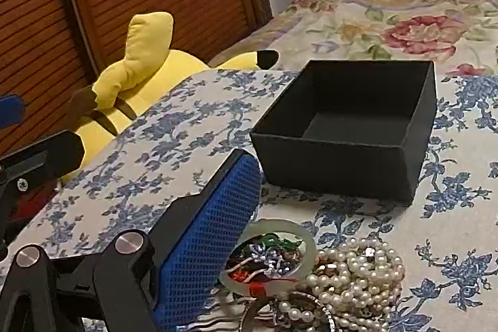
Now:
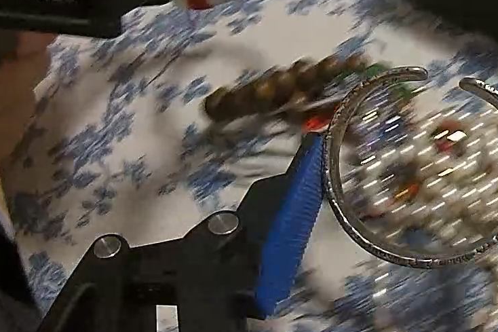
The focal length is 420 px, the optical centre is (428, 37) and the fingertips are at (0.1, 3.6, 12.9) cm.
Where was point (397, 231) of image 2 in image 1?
[310, 328]
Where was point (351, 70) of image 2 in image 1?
[253, 241]
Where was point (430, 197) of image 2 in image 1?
[325, 304]
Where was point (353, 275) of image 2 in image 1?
out of view
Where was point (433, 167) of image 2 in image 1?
[321, 286]
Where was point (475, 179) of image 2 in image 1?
[348, 286]
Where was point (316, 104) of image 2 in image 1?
[235, 267]
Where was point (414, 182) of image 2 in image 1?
[313, 298]
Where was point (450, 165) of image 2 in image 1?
[331, 282]
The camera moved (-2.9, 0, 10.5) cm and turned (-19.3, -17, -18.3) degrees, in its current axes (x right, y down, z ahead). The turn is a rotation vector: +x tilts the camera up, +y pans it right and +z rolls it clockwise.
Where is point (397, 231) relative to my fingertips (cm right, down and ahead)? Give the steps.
In image 1: (310, 328)
Lens distortion: too large to triangulate
Estimated depth ≈ 11.9 cm
Right of the camera ≈ -1.0 cm
Down from the camera ≈ 5.9 cm
Offset = (right, down, depth) - fingertips = (-1.0, 5.9, 11.9) - (0.1, 3.6, 12.9) = (-1.1, 2.3, -1.0) cm
Is that point where the fingertips would close? no
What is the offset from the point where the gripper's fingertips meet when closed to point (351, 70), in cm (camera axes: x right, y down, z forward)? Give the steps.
In image 1: (253, 241)
Lens distortion: too large to triangulate
Estimated depth ≈ 20.6 cm
Right of the camera = (x - centre x) × depth / focal length = (351 - 428) × 20.6 / 420 = -3.8 cm
Down from the camera = (y - centre y) × depth / focal length = (70 - 37) × 20.6 / 420 = 1.6 cm
Offset = (right, down, depth) - fingertips = (-3.8, 1.6, 20.6) - (0.1, 3.6, 12.9) = (-3.9, -2.0, 7.7) cm
Is that point where the fingertips would close? no
